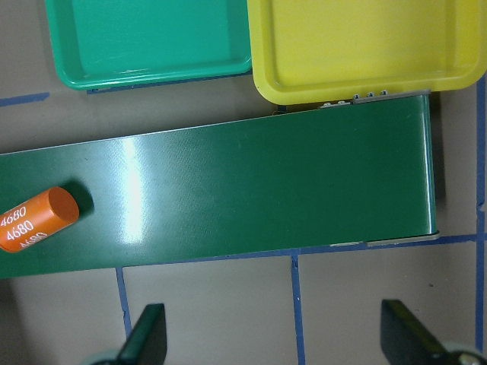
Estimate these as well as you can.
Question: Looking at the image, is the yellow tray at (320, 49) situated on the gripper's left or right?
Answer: Confirmed: right.

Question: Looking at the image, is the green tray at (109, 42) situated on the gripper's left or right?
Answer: Confirmed: left.

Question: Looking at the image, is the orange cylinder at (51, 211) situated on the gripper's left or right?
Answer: Confirmed: left.

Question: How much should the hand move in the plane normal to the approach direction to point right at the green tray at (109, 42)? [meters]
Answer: The gripper should go 0.184 m to the left and 0.202 m up.

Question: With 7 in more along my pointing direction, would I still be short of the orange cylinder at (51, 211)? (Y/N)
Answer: Y

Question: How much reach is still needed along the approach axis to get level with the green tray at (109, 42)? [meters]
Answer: Estimated 0.310 m.

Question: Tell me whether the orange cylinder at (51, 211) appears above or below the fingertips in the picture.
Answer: The orange cylinder at (51, 211) appears above the fingertips in the picture.

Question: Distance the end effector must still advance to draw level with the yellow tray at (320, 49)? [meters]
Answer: 0.292 m ahead.

